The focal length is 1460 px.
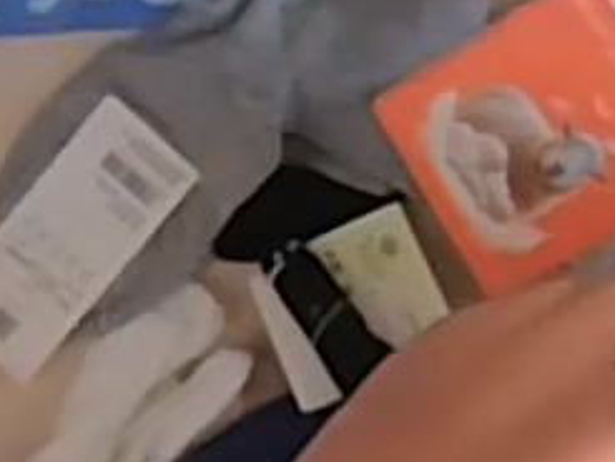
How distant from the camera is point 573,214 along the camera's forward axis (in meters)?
0.482

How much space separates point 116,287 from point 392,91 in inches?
4.78

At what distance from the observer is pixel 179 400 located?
0.503m

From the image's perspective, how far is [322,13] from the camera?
1.601 feet

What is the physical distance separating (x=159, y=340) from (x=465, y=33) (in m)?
0.147

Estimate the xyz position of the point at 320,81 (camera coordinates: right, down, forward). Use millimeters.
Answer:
(4, -50, 489)

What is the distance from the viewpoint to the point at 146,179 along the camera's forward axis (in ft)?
1.665

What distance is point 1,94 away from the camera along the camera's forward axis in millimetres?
516

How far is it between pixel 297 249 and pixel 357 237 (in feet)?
0.069

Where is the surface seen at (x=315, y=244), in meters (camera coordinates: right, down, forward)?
(0.003, 0.005, 0.494)

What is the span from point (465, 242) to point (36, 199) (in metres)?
0.152

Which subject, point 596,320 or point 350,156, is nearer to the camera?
point 596,320

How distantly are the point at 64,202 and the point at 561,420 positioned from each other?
0.265 m

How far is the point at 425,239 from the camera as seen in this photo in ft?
1.629

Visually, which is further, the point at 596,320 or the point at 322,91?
the point at 322,91

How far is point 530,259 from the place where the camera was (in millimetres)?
486

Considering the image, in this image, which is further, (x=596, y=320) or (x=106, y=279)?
(x=106, y=279)

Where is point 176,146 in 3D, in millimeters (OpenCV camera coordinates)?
(-45, -29, 503)

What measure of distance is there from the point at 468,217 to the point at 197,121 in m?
0.097

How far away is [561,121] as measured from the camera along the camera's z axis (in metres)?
0.477

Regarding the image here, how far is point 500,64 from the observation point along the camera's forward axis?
0.476 meters
